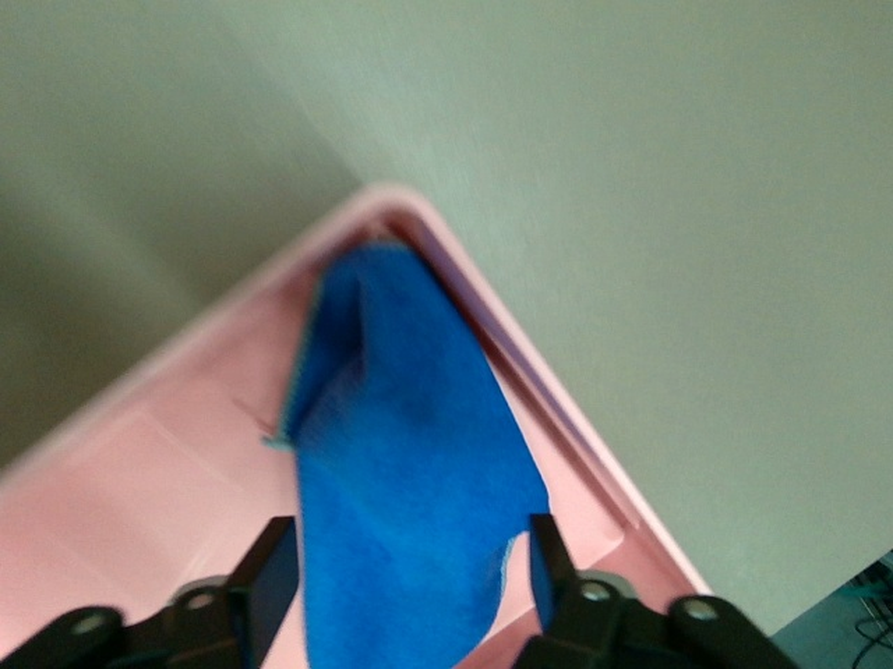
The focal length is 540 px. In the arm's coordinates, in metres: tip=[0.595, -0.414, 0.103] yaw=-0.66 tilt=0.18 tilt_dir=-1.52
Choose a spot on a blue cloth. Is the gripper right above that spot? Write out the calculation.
Blue cloth: at (420, 480)
Where the gripper would land: (403, 435)
Gap right in the image ≈ 0.008 m
Gap up in the image ≈ -0.022 m
Image right, in the arm's axes = (cos(yaw), sin(yaw)) = (cos(-0.66), sin(-0.66)) = (0.790, -0.613)
Image up, in the arm's axes = (-sin(yaw), cos(yaw)) = (0.613, 0.790)
Move = gap right · image right + gap up · image up = 0.008 · (0.790, -0.613) + (-0.022) · (0.613, 0.790) = (-0.007, -0.022) m
Goal = tip + move = (0.595, -0.414) + (-0.007, -0.022) = (0.588, -0.436) m
Length of the move = √((-0.007)² + (-0.022)²) = 0.023 m
Lined up (within 0.02 m)? 0.023 ≥ 0.02, so no
